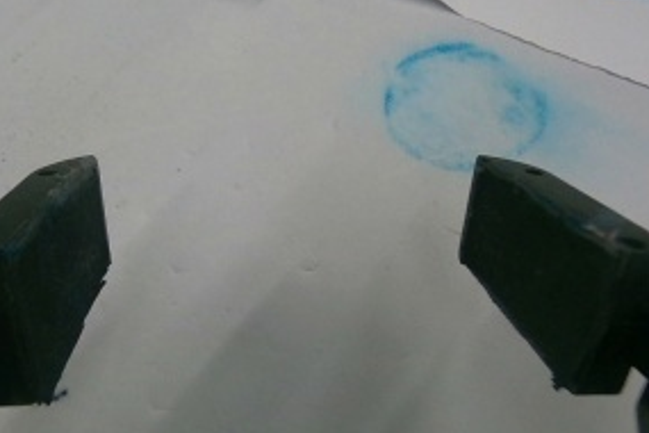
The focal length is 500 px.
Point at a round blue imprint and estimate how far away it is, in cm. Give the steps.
Pixel: (465, 110)
Edges: (394, 78), (533, 141)
Size in the image = √((533 − 394)² + (141 − 78)²) = 153 px
Physical size ≈ 4.5 cm
Depth = focal length × physical size / size in the image = 500 × 4.5 / 153 = 14.7 cm
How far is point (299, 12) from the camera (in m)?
0.180
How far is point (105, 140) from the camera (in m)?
0.166
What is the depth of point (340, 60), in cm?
16.5
